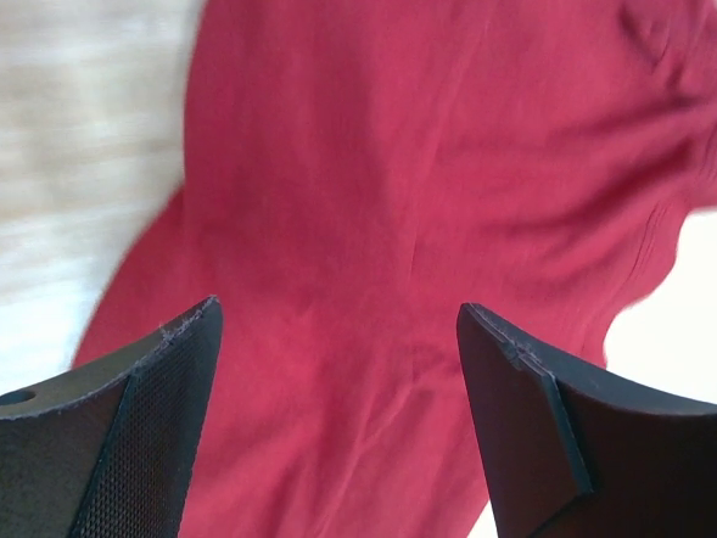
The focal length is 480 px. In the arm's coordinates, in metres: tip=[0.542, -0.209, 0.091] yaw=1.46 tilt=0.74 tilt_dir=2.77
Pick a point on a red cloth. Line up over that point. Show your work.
Red cloth: at (427, 133)
Going straight down, the gripper lands at: (310, 264)
Gap right in the image ~ 0.053 m
Gap up in the image ~ 0.058 m
Image right, in the arm's axes = (cos(yaw), sin(yaw)) = (cos(1.46), sin(1.46)) = (0.111, 0.994)
Image up, in the arm's axes = (-sin(yaw), cos(yaw)) = (-0.994, 0.111)
Move = gap right * image right + gap up * image up = 0.053 * (0.111, 0.994) + 0.058 * (-0.994, 0.111) = (-0.052, 0.059) m
Goal = tip + move = (0.542, -0.209) + (-0.052, 0.059) = (0.490, -0.150) m
Length of the move = sqrt((-0.052)**2 + 0.059**2) = 0.079 m
Lined up already (within 0.02 m)? 0.079 >= 0.02, so no
